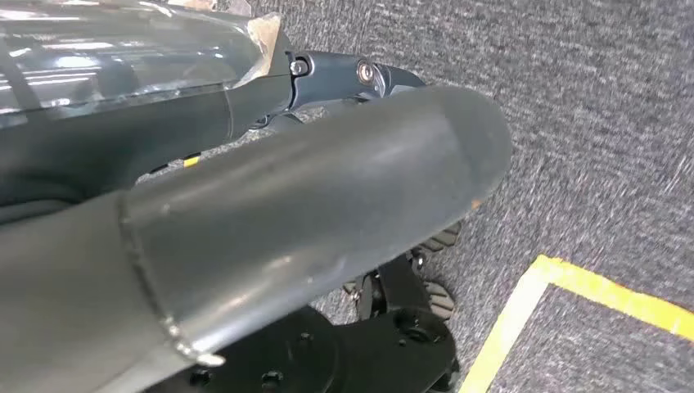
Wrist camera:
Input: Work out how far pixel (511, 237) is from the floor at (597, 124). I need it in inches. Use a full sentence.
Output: In the real scene, pixel (511, 237) and the floor at (597, 124) are separated by 10.1 inches, point to point.
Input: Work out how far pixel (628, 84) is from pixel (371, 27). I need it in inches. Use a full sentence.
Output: In the real scene, pixel (628, 84) and pixel (371, 27) are separated by 18.3 inches, point to point.
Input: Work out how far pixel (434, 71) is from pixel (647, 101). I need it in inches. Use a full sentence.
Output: In the real scene, pixel (434, 71) and pixel (647, 101) are separated by 13.9 inches, point to point.
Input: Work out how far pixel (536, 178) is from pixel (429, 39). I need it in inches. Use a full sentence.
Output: In the real scene, pixel (536, 178) and pixel (429, 39) are separated by 13.2 inches, point to point.
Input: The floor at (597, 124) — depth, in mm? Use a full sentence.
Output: Measured from the camera, the floor at (597, 124) is 611 millimetres away.
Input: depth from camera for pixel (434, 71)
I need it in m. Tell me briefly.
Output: Measured from the camera, pixel (434, 71) is 0.690 metres away.
